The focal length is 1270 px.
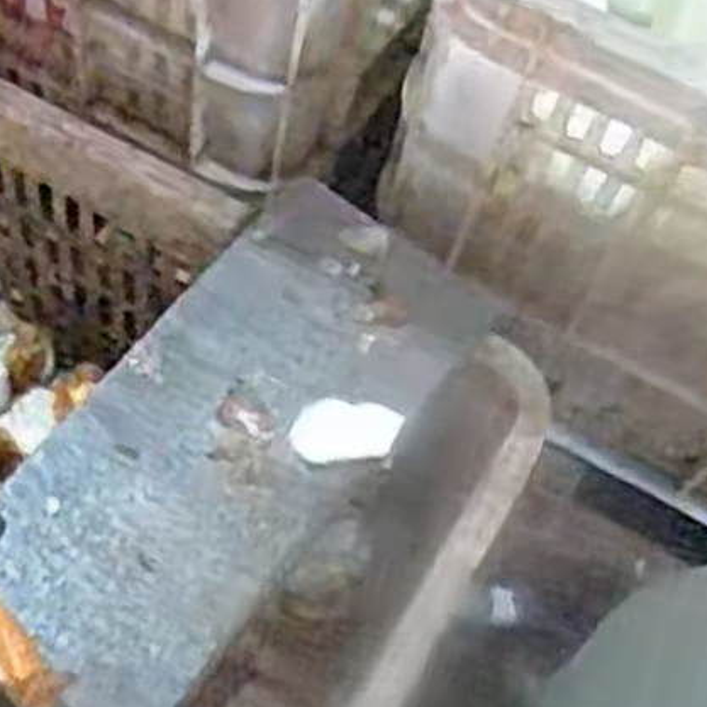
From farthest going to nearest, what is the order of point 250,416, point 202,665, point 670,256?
point 670,256, point 250,416, point 202,665

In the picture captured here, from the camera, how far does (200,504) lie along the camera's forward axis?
1.653 feet

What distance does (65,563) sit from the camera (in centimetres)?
48.2

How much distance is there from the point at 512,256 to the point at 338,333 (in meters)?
0.118

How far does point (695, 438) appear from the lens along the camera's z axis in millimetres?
667

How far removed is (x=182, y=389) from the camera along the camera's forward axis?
0.526 meters

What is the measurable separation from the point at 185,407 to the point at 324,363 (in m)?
0.062

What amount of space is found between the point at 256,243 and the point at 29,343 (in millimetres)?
205

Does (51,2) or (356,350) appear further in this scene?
(51,2)

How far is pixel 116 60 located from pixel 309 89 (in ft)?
0.331

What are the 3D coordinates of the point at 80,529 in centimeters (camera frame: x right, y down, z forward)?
(-10.7, 6.9, 48.9)

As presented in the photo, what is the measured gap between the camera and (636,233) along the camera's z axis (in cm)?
58.3

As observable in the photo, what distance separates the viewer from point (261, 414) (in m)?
0.525

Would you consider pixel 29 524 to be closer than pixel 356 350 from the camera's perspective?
Yes

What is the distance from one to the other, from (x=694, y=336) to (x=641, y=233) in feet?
0.203

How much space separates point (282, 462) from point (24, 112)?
219mm

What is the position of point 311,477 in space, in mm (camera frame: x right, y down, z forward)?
(-17, 50, 515)

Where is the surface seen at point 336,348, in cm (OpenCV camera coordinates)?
(-0.8, -0.2, 54.3)

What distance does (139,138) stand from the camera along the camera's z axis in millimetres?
667

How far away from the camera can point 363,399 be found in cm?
53.9

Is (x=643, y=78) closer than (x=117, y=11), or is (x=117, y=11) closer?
(x=643, y=78)

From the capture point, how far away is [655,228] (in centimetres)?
57.8

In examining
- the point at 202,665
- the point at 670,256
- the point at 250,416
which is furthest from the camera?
the point at 670,256
